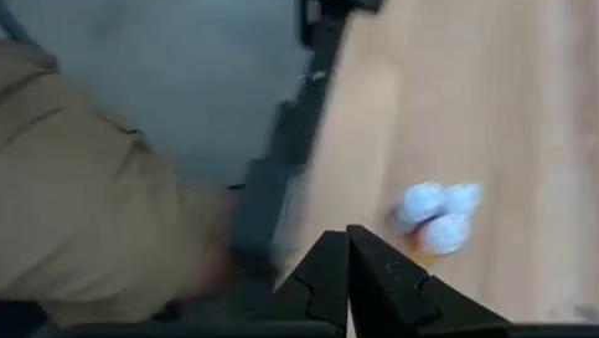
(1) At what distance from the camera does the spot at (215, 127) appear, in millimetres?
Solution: roughly 1131 millimetres
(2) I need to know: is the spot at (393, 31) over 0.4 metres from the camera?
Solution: no
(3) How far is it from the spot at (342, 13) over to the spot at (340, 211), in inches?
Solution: roughly 6.0 inches
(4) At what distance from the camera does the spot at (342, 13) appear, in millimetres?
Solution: roughly 293 millimetres
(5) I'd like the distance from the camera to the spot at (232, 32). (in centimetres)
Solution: roughly 126.5 centimetres
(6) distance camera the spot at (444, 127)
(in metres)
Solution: roughly 0.257 metres
